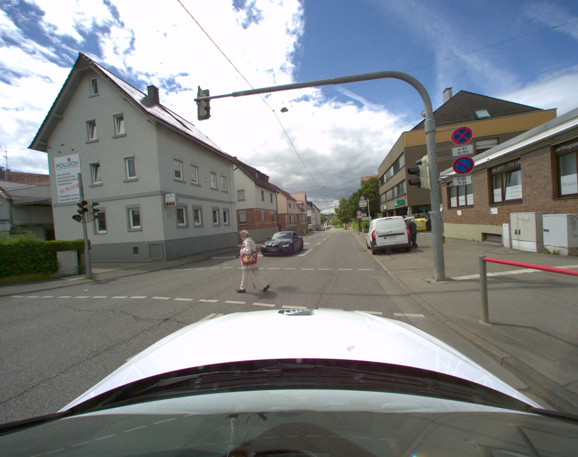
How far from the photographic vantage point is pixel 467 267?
6132 millimetres

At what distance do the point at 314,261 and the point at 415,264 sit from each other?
421cm

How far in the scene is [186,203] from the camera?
15.2 meters

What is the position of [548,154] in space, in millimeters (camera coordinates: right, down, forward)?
(8773, -2474, 7423)

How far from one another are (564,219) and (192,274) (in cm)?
1249

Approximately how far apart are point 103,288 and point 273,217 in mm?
27493

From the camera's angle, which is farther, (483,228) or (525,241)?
(483,228)

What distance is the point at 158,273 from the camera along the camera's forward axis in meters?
9.35

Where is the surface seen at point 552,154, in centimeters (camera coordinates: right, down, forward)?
(885, -243, 738)

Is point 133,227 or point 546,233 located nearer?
point 546,233

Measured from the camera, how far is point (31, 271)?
860cm

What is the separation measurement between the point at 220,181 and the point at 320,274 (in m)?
15.6

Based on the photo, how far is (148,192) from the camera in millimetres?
13211

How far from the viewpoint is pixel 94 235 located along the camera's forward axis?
47.2 feet

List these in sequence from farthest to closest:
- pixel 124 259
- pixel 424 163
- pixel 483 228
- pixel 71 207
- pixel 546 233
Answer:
pixel 71 207
pixel 124 259
pixel 483 228
pixel 546 233
pixel 424 163

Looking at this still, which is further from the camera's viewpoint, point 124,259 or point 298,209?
point 298,209

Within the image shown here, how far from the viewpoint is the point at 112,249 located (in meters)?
14.0

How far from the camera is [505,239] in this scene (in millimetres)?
9083

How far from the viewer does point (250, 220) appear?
2773 centimetres

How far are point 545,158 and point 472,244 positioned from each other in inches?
185

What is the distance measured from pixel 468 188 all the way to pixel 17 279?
21.7 metres

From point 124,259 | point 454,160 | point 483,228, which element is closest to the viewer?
point 454,160

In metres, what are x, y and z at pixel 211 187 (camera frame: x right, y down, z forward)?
(-6.88, -3.29, 18.17)
